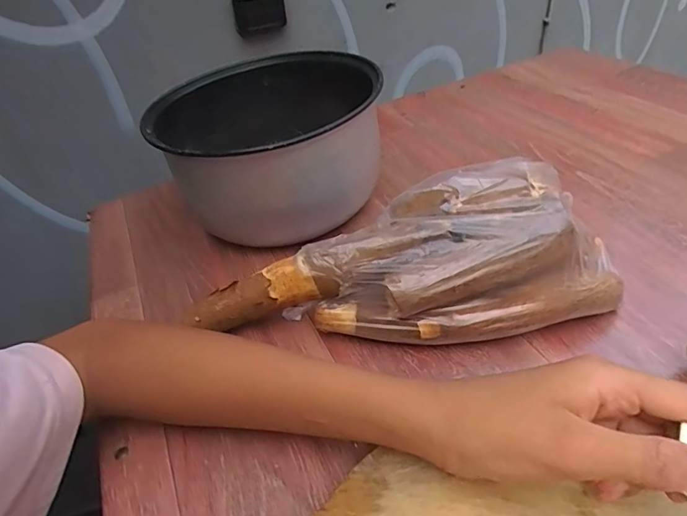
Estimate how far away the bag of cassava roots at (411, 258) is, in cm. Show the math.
Edge pixels: (184, 322), (583, 226)
Real size: about 30.4 cm
Size in the image = sqrt((583 - 184)^2 + (322 - 226)^2) = 410 px
Focal length: about 460 px
Depth = focal length * real size / size in the image = 460 * 30.4 / 410 = 34.1 cm
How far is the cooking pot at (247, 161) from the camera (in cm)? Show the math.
Edge pixels: (140, 132), (379, 132)
Real size: about 24.8 cm
Size in the image = 379 - 140 = 239 px
Depth = focal length * real size / size in the image = 460 * 24.8 / 239 = 47.7 cm
